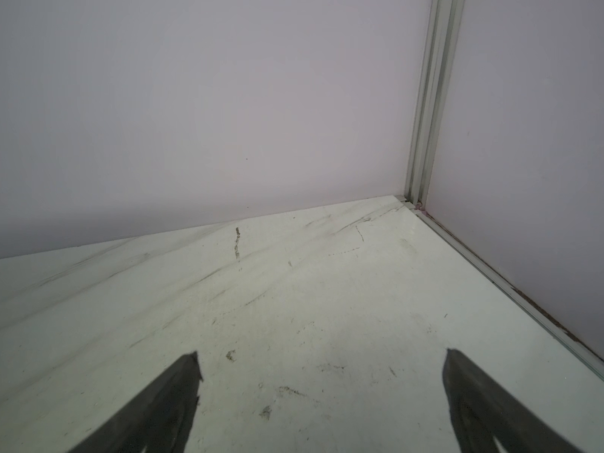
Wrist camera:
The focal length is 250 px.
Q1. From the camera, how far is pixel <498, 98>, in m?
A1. 0.30

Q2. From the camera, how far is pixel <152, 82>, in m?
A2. 0.33

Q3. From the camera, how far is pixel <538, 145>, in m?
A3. 0.27

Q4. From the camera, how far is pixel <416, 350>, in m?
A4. 0.22

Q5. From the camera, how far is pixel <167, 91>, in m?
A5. 0.34

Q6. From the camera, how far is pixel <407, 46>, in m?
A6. 0.37

